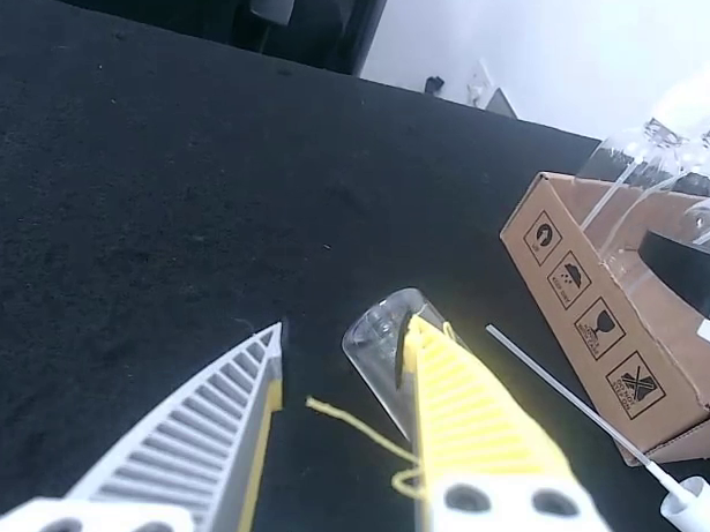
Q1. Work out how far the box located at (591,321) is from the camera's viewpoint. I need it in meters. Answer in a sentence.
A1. The depth is 0.265 m.

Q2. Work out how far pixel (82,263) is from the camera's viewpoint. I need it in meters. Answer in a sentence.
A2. The depth is 0.234 m.

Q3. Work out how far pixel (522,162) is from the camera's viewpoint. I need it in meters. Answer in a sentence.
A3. The depth is 0.430 m.

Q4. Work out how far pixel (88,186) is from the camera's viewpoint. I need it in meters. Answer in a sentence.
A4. The depth is 0.267 m.

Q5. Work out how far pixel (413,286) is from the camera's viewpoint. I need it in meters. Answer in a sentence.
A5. The depth is 0.290 m.

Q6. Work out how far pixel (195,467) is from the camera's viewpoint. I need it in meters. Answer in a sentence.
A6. The depth is 0.081 m.

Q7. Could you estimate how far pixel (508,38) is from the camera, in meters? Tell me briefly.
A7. Roughly 1.460 m.

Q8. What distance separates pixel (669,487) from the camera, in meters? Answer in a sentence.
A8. The camera is 0.227 m from pixel (669,487).

